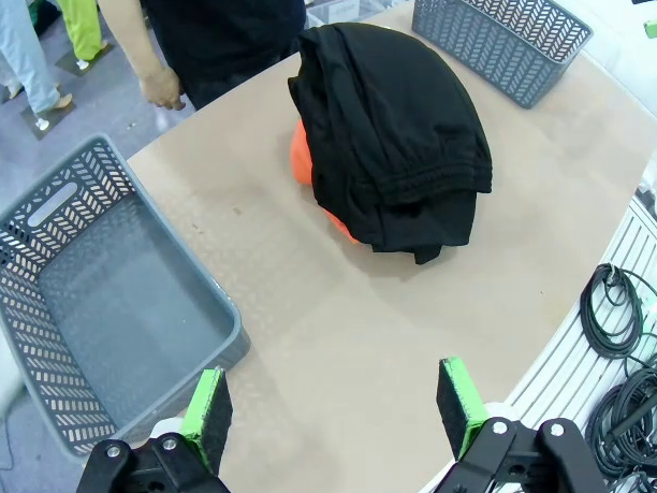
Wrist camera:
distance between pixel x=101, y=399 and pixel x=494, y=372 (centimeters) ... 48.1
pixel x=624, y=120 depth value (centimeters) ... 61.0
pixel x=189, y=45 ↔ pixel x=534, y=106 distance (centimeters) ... 64.6
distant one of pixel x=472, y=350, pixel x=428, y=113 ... pixel x=472, y=350
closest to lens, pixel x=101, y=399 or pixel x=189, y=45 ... pixel x=101, y=399
